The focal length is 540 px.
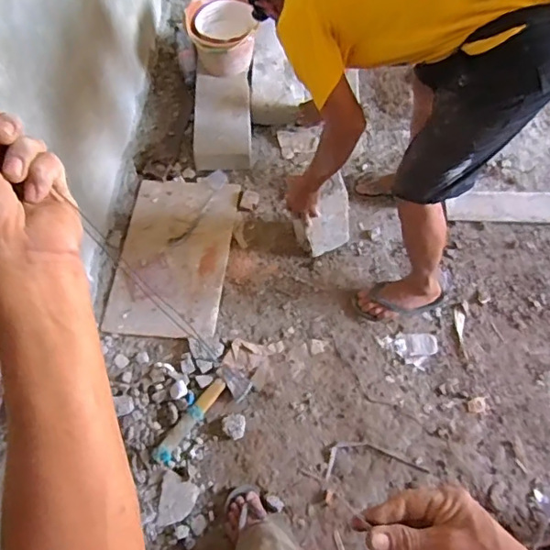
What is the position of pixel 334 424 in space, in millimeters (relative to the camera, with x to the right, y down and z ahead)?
(169, 429, 1554)

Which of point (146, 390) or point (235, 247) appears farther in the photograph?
point (235, 247)

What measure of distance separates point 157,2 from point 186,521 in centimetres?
184.6

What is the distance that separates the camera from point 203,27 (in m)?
1.992

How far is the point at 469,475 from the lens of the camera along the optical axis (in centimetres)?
146.5

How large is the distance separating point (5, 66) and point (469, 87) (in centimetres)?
99.3

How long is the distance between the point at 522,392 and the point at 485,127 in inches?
32.55

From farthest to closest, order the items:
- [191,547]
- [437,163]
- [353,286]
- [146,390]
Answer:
[353,286] → [146,390] → [191,547] → [437,163]

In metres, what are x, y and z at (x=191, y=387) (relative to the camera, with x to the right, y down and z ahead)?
(-0.239, 0.320, 1.550)

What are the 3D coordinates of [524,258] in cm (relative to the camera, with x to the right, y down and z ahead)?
(78.5, -5.3, 170.8)

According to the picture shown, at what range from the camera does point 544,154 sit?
1.820m

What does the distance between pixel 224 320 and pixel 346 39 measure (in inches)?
34.26

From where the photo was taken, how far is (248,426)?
1517mm

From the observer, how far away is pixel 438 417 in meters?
1.543

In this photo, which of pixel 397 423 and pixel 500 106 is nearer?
pixel 500 106

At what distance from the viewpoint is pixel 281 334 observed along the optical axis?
168.5 centimetres

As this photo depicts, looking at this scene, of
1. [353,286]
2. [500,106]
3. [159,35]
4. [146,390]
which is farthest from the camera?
[159,35]

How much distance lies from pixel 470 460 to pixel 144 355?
96.4cm

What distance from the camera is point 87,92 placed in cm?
159.1

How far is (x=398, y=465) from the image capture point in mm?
1482

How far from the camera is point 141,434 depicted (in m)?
1.474

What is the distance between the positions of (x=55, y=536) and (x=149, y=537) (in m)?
1.141
